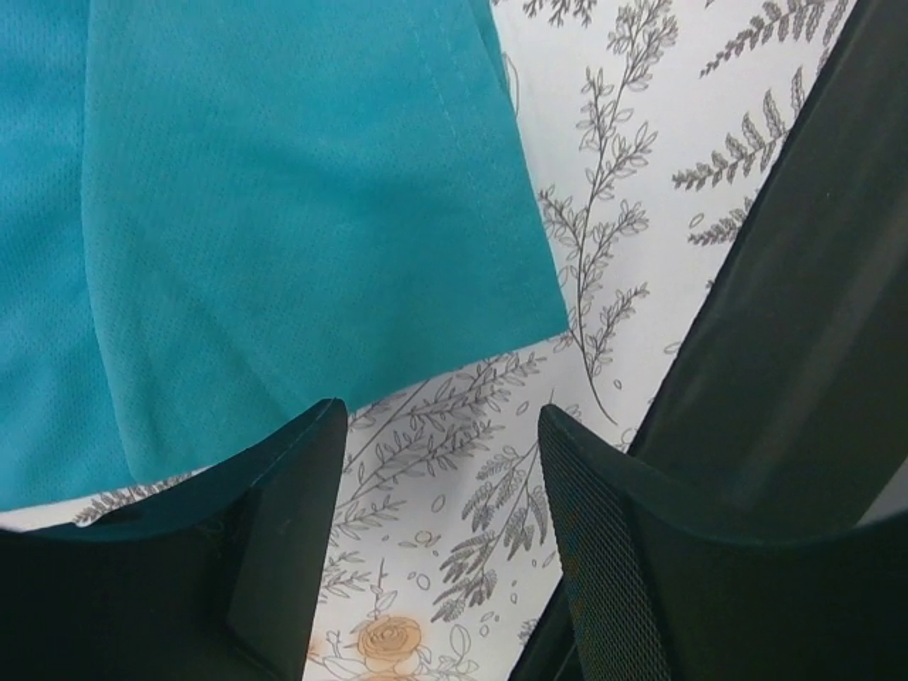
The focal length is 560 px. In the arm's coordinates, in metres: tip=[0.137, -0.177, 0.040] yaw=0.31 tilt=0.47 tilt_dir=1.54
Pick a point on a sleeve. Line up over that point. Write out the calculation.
Sleeve: pixel (284, 213)
Going straight down, the gripper lands at: (424, 369)
Error right in the image ≈ -0.036 m
Error up in the image ≈ 0.050 m
Image right, in the arm's axes = (cos(yaw), sin(yaw)) = (cos(0.31), sin(0.31)) = (0.952, 0.305)
Image up, in the arm's axes = (-sin(yaw), cos(yaw)) = (-0.305, 0.952)
Move = error right × image right + error up × image up = -0.036 × (0.952, 0.305) + 0.050 × (-0.305, 0.952) = (-0.050, 0.037) m
Goal = tip + move = (0.137, -0.177) + (-0.050, 0.037) = (0.087, -0.140) m
Length of the move = √((-0.050)² + 0.037²) = 0.062 m
Lined up already (within 0.02 m)? 0.062 ≥ 0.02, so no
